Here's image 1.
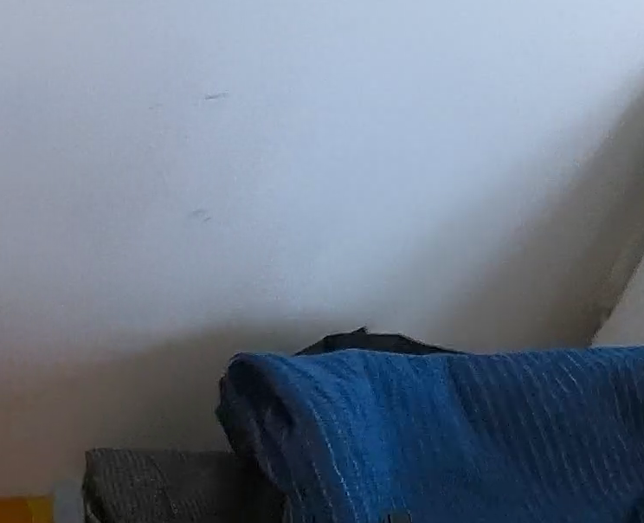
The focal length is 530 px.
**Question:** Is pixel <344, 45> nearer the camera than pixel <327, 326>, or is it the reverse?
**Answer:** pixel <344, 45>

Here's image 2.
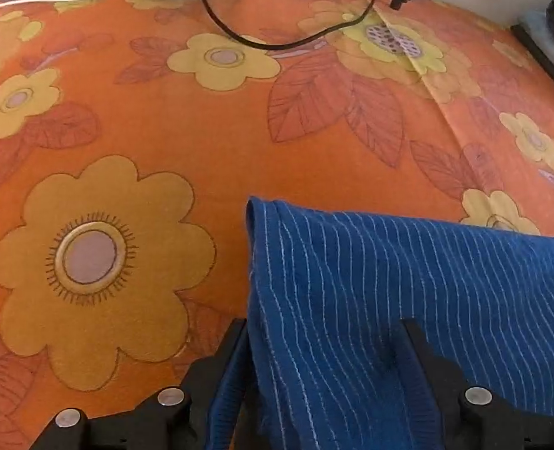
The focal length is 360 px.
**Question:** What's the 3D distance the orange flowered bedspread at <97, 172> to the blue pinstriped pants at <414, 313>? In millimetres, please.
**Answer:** 150

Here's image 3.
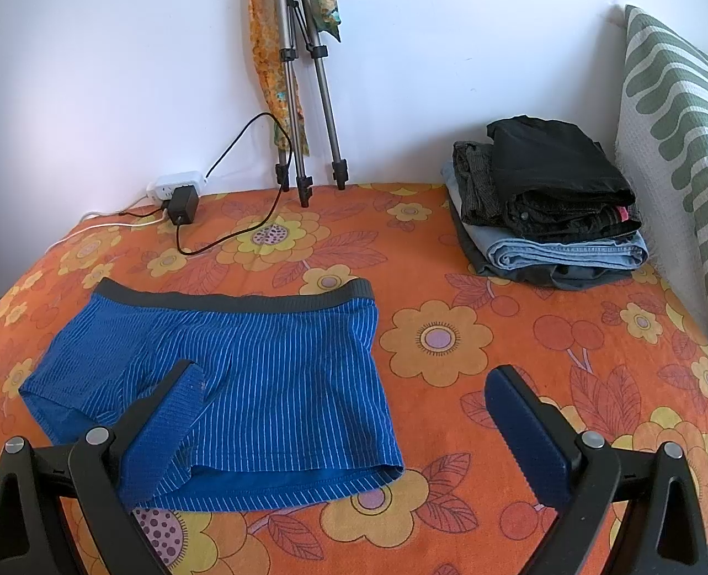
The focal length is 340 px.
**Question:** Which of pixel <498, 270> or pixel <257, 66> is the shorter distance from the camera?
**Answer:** pixel <498, 270>

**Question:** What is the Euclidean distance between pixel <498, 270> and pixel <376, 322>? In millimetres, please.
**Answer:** 159

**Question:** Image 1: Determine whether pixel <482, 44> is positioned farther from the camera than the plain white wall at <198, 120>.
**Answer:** Yes.

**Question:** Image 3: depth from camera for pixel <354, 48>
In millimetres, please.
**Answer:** 447

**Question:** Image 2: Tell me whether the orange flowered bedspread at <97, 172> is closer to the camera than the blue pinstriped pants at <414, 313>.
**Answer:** No.

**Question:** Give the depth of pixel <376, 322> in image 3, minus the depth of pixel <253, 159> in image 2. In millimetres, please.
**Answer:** 134

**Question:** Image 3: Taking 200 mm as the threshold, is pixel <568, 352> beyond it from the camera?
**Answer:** Yes.

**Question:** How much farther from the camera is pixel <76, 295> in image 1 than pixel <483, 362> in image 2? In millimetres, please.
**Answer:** 124

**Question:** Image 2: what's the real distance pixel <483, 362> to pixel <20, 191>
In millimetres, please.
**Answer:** 215

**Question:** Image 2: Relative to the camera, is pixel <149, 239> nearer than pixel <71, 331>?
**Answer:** No.

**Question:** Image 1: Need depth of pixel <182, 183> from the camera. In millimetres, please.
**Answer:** 232

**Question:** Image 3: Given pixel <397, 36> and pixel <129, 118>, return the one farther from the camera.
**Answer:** pixel <129, 118>

